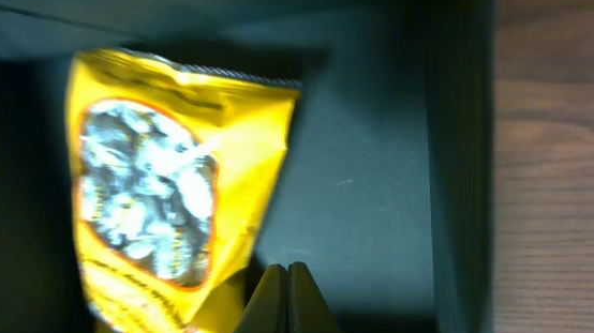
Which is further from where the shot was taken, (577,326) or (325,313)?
(577,326)

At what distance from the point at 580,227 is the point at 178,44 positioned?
189 millimetres

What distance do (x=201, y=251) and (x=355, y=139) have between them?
0.280ft

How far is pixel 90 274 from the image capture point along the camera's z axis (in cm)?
17.6

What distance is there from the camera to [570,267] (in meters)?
0.15

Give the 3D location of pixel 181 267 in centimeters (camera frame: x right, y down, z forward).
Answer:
(-5.4, 4.7, 15.9)

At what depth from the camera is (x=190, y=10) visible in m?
0.13

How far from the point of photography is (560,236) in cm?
14.6

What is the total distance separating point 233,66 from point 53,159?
122mm

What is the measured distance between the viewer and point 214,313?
165 millimetres

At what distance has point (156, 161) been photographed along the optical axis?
0.15 meters

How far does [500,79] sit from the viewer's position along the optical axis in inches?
5.37

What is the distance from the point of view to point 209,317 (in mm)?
164

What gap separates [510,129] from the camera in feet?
0.46

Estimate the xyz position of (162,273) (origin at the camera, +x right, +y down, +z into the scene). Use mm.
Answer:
(-64, 51, 162)

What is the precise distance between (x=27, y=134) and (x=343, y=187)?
170 millimetres

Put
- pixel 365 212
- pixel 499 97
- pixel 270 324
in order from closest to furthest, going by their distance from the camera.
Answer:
pixel 270 324
pixel 499 97
pixel 365 212

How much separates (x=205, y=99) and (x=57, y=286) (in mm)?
149

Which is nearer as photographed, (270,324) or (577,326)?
(270,324)

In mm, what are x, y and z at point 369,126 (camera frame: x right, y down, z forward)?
(31, -17, 151)

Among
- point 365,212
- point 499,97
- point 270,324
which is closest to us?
point 270,324

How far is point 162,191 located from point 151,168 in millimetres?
11
